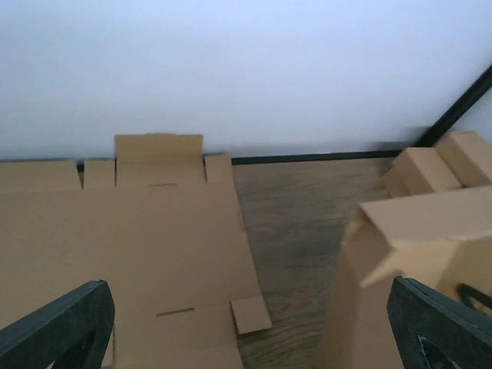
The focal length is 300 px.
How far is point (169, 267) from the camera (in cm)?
52.5
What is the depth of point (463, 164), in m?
0.688
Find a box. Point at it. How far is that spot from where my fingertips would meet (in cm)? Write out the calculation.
Where the fingertips would meet: pixel (251, 296), depth: about 9.5 cm
Box: pixel (424, 172), depth: about 68.6 cm
Forward = object depth - fingertip depth = 68.6 - 9.5 = 59.1 cm
Right of the fingertips: about 40.3 cm
Down from the fingertips: about -6.8 cm
Distance = sqrt(forward^2 + right^2 + down^2) = sqrt(59.1^2 + 40.3^2 + (-6.8)^2) = 71.9 cm
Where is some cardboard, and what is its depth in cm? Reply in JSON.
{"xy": [465, 151], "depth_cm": 68.3}
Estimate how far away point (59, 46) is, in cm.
43.0
